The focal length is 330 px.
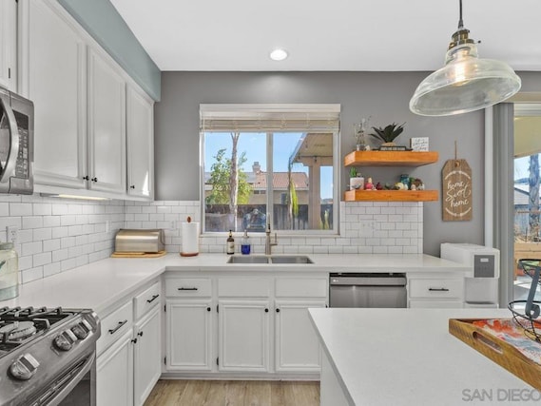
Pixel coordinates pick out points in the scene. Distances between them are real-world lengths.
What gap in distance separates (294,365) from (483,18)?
9.34 feet

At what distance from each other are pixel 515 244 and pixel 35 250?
4.00 metres

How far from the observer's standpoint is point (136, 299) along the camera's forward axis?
200 cm

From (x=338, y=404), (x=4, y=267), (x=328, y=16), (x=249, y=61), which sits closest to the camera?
(x=338, y=404)

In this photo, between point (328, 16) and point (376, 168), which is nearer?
point (328, 16)

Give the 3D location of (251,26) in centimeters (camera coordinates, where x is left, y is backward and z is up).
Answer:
(14, -241, 128)

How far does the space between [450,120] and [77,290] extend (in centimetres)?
333

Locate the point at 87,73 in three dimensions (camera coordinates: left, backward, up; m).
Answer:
(1.06, -1.98, 0.75)

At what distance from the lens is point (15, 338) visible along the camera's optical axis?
1035mm

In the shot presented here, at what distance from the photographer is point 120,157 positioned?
245 centimetres

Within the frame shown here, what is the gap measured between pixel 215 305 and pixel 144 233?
931 millimetres

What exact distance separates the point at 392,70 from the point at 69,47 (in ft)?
8.69

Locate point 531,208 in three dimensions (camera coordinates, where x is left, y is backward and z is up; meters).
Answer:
(-2.58, -3.23, -0.06)

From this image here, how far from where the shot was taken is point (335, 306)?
2.50 meters

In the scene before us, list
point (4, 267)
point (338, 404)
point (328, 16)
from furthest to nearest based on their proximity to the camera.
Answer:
point (328, 16) > point (4, 267) > point (338, 404)

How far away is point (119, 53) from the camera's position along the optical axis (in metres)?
2.27

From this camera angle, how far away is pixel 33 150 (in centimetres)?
140

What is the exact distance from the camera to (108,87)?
2242mm

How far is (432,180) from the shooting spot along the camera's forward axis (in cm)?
320

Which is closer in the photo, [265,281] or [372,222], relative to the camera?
[265,281]

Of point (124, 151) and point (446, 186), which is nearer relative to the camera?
point (124, 151)

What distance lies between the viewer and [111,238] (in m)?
2.91

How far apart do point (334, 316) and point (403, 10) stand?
6.73 ft
